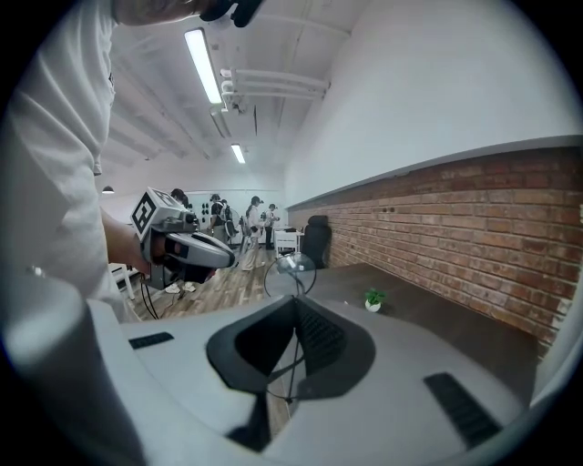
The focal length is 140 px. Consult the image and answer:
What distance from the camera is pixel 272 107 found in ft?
7.027

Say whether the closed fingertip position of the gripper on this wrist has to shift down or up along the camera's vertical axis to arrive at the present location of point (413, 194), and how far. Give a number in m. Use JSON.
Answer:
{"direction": "up", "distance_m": 0.258}

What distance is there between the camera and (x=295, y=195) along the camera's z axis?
3.294 meters

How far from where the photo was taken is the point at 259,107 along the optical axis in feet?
6.994

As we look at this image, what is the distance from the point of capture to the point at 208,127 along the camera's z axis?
9.424ft

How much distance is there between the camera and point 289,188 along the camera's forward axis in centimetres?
413.7

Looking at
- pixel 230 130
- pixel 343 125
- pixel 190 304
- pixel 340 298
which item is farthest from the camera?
pixel 230 130

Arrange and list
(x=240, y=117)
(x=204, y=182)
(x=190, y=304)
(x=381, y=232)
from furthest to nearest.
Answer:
(x=204, y=182), (x=240, y=117), (x=190, y=304), (x=381, y=232)

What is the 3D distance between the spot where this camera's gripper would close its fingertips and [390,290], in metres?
0.790

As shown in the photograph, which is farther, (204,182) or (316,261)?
(204,182)

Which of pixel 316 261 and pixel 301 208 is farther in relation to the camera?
pixel 301 208

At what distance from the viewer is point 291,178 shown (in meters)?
3.842

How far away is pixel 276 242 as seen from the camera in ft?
7.904

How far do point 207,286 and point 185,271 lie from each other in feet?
7.925

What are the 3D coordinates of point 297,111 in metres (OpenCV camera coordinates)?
(0.031, -2.276, 2.205)

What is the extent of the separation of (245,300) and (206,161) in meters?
5.379

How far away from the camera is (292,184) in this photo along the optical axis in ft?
11.839

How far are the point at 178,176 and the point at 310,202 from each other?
221.42 inches

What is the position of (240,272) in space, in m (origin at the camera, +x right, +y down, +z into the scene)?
(-1.182, 0.951, 2.713)

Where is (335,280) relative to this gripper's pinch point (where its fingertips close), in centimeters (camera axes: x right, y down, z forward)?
(25.4, 27.5, 69.3)

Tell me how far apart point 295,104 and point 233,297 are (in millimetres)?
3406

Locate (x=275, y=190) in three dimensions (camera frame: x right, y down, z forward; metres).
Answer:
(-0.769, -1.419, 5.089)

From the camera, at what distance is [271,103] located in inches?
79.65

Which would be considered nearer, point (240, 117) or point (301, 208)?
point (240, 117)

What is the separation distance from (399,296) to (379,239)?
50.7 cm

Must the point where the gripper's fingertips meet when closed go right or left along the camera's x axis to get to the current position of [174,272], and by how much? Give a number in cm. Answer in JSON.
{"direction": "left", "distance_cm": 19.9}

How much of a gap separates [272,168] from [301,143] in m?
2.593
